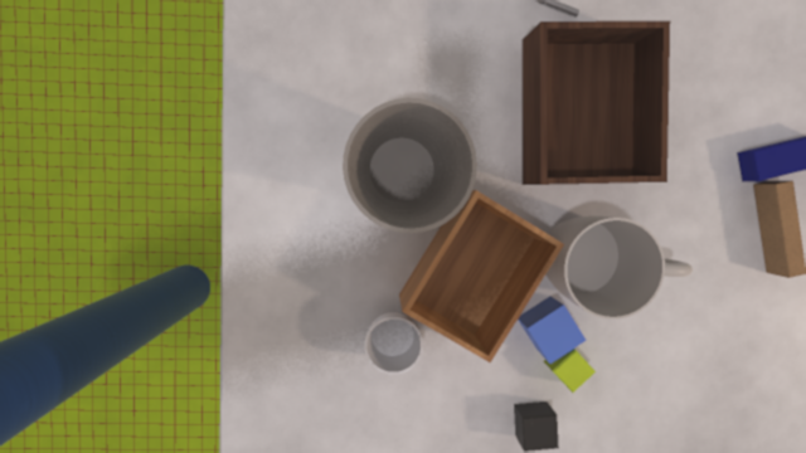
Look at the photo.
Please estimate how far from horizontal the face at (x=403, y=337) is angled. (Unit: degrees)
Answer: 0 deg
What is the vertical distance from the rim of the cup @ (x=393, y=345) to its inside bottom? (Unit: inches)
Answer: 1 in
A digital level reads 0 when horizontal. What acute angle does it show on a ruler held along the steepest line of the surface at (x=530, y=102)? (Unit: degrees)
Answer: 90 deg
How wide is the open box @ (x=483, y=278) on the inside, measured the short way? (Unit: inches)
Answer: 3 in
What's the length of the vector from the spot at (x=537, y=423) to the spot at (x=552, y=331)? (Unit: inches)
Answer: 3 in
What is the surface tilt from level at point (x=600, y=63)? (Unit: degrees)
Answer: 0 deg
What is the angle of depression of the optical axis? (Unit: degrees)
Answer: 85 deg
